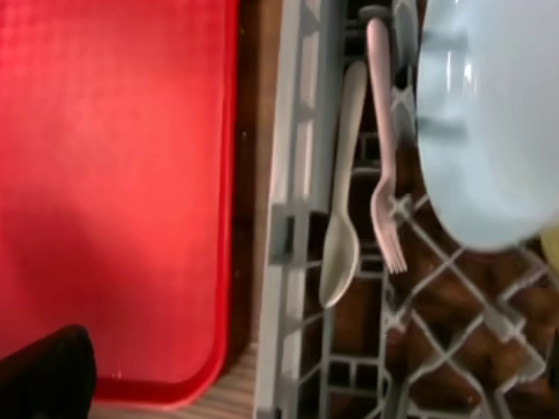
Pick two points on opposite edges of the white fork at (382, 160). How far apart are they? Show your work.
Physical size ≈ 16.1 cm
Edges: (372, 18), (391, 273)
Apparent size = √((391 − 372)² + (273 − 18)²) = 256 px
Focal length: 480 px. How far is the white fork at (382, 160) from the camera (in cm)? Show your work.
Depth = focal length × physical size ÷ apparent size = 480 × 16.1 ÷ 256 = 30.2 cm
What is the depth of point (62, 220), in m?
0.374
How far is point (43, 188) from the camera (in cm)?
38.2
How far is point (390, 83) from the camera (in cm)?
30.6
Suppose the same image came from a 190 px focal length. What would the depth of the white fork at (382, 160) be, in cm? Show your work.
Depth = focal length × physical size ÷ apparent size = 190 × 16.1 ÷ 256 = 11.9 cm
